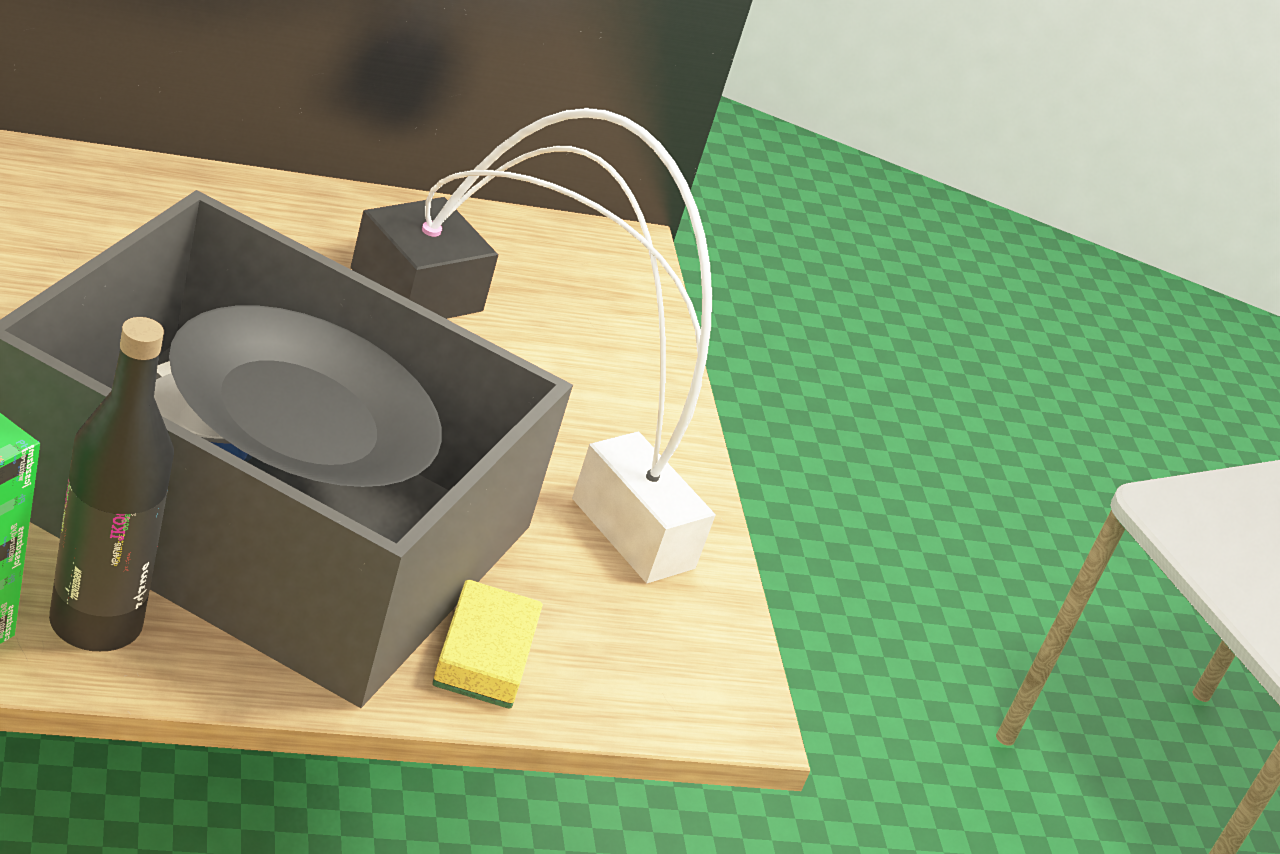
Prompt: Roughly how far is the bottle seen at (x=114, y=504) from the plate seen at (x=305, y=395) in the actual scene?
1: 0.68 meters
2: 0.17 meters
3: 0.26 meters
4: 0.43 meters
Response: 3

Prompt: Roughly how far is the spot at pixel (x=499, y=364) from the sponge seen at (x=487, y=644) in the actual scene?
1: 0.42 meters
2: 0.26 meters
3: 0.10 meters
4: 0.16 meters
Response: 2

Prompt: Roughly how far is the spot at pixel (x=379, y=246) from the spot at pixel (x=133, y=596) in the actual scene?
1: 0.22 meters
2: 0.36 meters
3: 0.14 meters
4: 0.59 meters
Response: 4

Prompt: Roughly how far is the spot at pixel (x=486, y=608) from the spot at pixel (x=1063, y=101) in the actual scene?
1: 2.62 meters
2: 1.45 meters
3: 4.73 meters
Response: 1

Prompt: Roughly how far is the spot at pixel (x=49, y=322) from the spot at pixel (x=329, y=308) in the actual scene?
1: 0.26 meters
2: 0.56 meters
Response: 1

Prompt: How far does the camera sit from the bottle seen at (x=114, y=504)?
1: 2.69 meters
2: 6.47 meters
3: 1.74 meters
4: 4.17 meters
Response: 3

